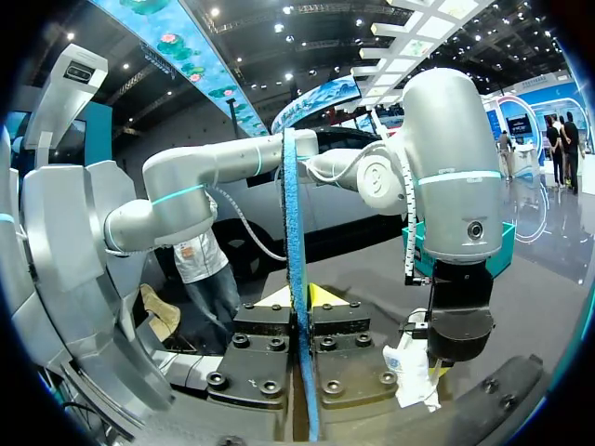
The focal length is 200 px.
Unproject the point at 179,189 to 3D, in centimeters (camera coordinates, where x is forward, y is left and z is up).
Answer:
(32.0, 23.0, 4.8)

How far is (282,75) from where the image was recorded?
213.76 inches

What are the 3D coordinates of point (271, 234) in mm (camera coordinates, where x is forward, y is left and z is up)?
(2724, 431, -281)

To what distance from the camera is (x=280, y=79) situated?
558.6 cm

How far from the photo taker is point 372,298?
0.572 metres

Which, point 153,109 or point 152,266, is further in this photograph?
point 153,109

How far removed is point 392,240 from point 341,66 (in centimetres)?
696.5

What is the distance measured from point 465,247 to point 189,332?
8.634 ft

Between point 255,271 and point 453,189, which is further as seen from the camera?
point 255,271

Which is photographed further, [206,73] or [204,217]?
[206,73]

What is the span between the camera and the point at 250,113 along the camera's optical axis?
19.080ft

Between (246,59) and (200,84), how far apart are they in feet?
5.297

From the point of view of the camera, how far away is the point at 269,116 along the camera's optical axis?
6.075m

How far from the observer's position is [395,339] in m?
0.370

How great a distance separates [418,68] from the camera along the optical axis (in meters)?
5.083

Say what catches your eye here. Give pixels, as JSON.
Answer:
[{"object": "insole", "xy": [296, 280]}]

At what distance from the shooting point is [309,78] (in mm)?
5620

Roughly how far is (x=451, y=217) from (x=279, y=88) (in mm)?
7167
